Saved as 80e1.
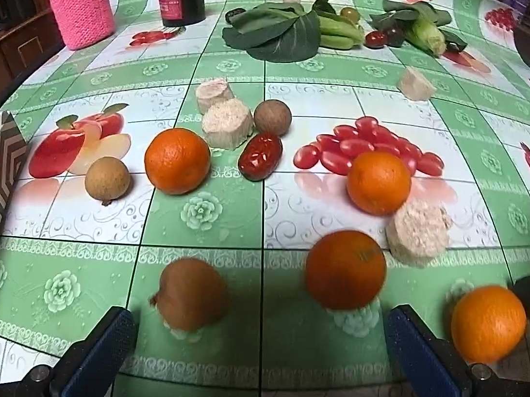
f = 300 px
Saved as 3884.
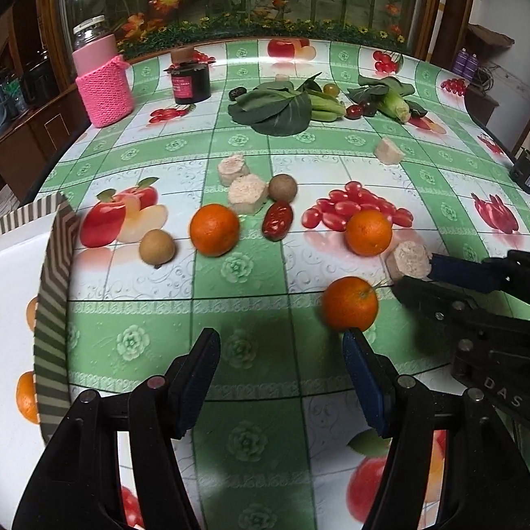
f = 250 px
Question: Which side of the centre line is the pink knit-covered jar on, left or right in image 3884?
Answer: left

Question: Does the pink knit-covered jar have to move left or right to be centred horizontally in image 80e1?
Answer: right

